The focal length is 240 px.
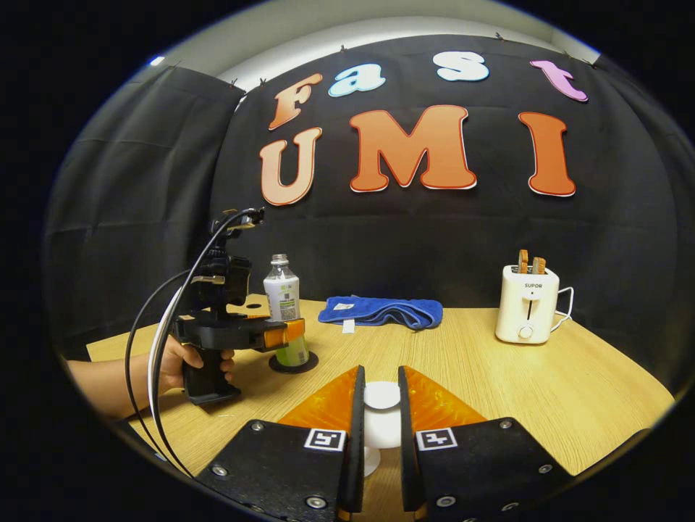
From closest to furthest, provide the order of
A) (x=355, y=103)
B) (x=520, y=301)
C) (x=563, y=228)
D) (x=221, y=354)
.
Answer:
1. (x=221, y=354)
2. (x=520, y=301)
3. (x=563, y=228)
4. (x=355, y=103)

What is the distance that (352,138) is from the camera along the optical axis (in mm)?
631

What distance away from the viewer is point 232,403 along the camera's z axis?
253 millimetres

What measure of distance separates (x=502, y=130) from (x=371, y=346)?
0.721 metres

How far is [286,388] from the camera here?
0.308 meters

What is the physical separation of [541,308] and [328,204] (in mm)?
660

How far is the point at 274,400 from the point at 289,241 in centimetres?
62.2

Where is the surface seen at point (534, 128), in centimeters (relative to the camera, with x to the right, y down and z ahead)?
(49.0, -42.9, 36.6)

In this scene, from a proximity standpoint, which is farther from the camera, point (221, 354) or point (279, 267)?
point (279, 267)

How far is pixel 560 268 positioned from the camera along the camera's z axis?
1.417 feet

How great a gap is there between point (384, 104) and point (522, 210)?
0.558 m

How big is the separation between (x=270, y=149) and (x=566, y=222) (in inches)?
41.60

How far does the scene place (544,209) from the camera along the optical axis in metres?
0.427

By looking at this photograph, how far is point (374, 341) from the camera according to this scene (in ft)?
1.588

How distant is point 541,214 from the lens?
438 mm

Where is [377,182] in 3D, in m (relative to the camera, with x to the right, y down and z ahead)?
(0.082, -0.259, 0.630)

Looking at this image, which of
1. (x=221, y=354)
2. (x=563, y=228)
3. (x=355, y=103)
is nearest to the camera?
(x=221, y=354)

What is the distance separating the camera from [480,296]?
58.0 cm

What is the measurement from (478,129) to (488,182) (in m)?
0.184

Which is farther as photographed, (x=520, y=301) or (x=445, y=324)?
(x=445, y=324)

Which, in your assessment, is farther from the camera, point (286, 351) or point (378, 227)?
point (378, 227)

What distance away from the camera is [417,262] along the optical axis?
2.093ft

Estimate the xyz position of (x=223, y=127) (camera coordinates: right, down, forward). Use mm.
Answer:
(-745, -851, 957)
